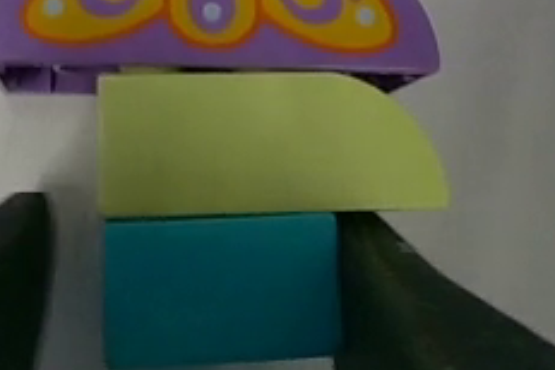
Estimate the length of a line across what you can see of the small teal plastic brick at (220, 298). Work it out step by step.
True size ≈ 1.9 cm
Edges: (217, 216), (224, 360)
Size in pixels = √((224 − 217)² + (360 − 216)²) = 144 px
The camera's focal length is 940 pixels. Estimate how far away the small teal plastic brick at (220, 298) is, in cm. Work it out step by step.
Depth = focal length × true size ÷ size in pixels = 940 × 1.9 ÷ 144 = 12.4 cm
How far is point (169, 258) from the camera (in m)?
0.122
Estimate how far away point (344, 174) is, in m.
0.123
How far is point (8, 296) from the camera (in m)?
0.122
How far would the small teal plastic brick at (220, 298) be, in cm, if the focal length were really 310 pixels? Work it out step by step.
Depth = focal length × true size ÷ size in pixels = 310 × 1.9 ÷ 144 = 4.1 cm
